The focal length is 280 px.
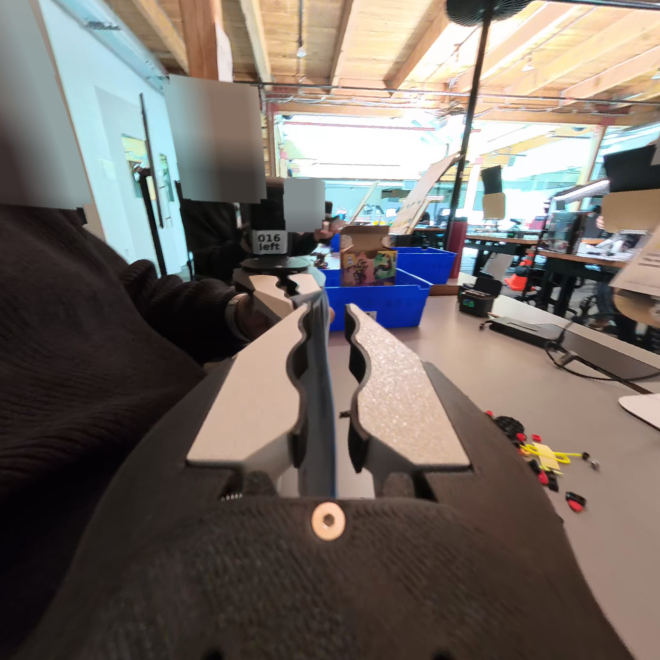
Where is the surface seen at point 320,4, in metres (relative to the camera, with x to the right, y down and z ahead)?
(-0.123, -4.078, 3.467)

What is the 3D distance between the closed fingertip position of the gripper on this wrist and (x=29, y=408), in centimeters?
20.1

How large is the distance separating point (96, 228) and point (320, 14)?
13.000ft

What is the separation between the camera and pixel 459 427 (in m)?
0.07

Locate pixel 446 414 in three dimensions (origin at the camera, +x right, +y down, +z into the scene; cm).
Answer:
(3.2, 2.3, 7.5)

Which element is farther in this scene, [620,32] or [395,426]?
[620,32]

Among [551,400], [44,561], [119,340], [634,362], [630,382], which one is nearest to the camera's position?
[44,561]

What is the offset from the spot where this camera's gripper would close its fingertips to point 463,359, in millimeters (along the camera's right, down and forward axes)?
(244, 69, 352)

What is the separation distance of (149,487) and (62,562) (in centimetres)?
16.9

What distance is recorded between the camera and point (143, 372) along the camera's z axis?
10.19 inches

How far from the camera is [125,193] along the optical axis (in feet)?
12.31

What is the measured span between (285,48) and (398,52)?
1.80 metres

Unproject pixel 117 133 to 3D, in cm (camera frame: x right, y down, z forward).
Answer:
(-275.8, -255.2, 359.1)

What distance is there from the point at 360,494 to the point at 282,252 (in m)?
0.27

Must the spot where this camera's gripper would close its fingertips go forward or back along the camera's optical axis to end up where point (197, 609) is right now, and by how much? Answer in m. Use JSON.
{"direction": "back", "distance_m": 0.112}

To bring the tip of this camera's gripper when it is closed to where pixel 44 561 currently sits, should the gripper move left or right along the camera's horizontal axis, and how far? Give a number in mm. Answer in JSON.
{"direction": "left", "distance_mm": 151}

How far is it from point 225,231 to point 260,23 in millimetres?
4452

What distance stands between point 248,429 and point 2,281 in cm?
25.7

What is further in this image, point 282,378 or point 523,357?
point 523,357

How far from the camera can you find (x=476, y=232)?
3.07 metres

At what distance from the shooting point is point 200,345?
42.1cm

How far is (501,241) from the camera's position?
244.5cm

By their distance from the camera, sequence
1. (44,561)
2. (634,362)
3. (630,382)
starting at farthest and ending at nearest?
(634,362), (630,382), (44,561)

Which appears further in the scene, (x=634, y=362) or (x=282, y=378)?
(x=634, y=362)

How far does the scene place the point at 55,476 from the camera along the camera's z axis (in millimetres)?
157

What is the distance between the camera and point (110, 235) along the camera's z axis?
3.48m

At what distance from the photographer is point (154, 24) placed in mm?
3430
